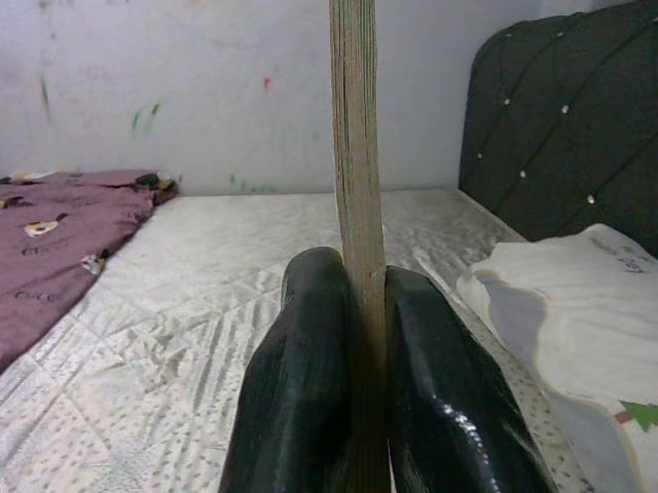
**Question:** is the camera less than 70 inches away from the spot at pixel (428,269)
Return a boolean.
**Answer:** true

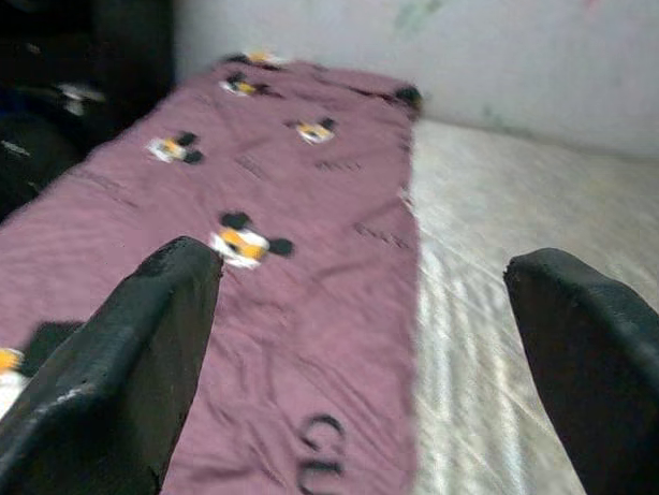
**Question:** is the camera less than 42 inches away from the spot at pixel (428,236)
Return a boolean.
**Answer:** true

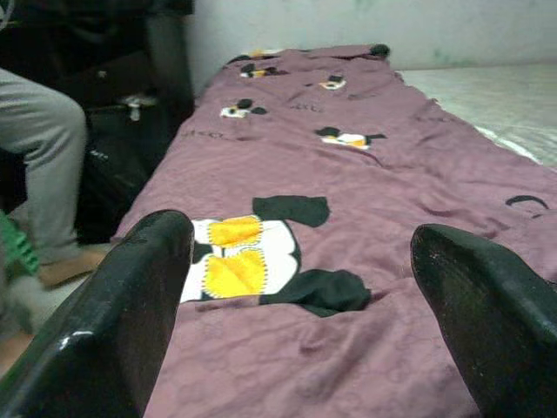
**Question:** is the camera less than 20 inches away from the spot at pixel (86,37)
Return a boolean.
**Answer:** false

